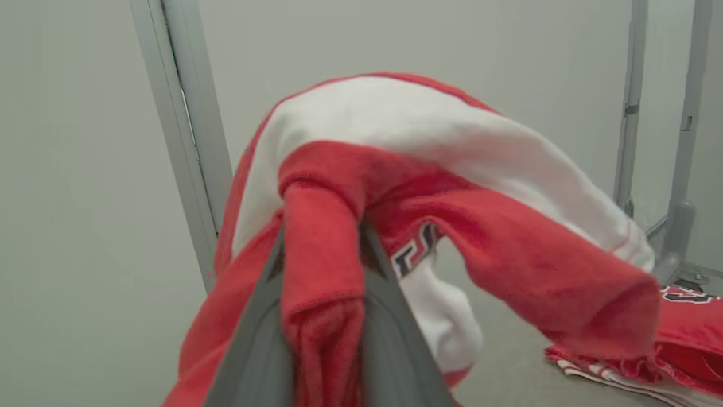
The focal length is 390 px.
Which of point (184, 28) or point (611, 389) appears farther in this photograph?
point (184, 28)

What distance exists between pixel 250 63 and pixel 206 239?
22.8cm

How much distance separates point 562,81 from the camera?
0.835 metres

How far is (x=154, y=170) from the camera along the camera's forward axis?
0.429m

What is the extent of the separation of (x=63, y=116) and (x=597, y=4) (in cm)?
101.4

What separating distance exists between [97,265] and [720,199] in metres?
1.293

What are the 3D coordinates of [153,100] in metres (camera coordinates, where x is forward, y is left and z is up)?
(0.412, 0.229, 0.114)

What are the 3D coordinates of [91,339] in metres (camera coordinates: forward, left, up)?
(0.429, 0.312, -0.158)

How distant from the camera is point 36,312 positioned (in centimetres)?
39.1

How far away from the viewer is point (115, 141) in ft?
1.311

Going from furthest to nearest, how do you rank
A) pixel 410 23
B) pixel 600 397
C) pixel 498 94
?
1. pixel 498 94
2. pixel 410 23
3. pixel 600 397

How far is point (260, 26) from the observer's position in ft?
1.514

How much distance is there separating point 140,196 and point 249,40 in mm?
226

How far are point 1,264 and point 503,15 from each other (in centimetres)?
80.4

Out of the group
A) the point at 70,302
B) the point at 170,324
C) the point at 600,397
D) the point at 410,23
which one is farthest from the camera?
the point at 410,23

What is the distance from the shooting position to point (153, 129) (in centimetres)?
41.8

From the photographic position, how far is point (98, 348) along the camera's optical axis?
17.13 inches

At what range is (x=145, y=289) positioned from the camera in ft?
1.482

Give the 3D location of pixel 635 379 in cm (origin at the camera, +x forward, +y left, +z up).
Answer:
(36.7, -25.3, -16.3)

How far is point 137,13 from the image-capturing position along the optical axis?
15.47 inches

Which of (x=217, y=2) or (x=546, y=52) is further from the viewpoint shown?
(x=546, y=52)

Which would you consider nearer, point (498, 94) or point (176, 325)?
point (176, 325)

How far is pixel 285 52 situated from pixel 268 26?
0.117 ft
